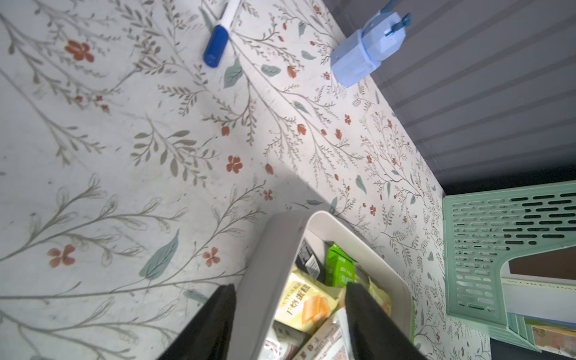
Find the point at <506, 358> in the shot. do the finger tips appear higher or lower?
The finger tips are higher in the shot.
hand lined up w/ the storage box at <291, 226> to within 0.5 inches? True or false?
false
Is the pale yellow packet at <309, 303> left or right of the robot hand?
Confirmed: right.
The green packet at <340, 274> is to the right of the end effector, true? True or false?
true
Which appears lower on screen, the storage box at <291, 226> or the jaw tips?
In the shot, the jaw tips appear lower than the storage box at <291, 226>.
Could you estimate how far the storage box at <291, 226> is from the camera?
6.8 inches.
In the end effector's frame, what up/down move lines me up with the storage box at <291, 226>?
It's 0.9 inches down in the gripper's frame.
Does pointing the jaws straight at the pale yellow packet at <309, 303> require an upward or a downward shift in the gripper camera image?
Looks like down.
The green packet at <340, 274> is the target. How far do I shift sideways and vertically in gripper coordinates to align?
Go 2.3 inches right and 4.0 inches down.
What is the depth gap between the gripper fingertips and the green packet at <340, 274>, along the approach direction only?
3.7 inches or so.
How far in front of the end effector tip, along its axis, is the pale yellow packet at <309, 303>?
Something like 2.0 inches.
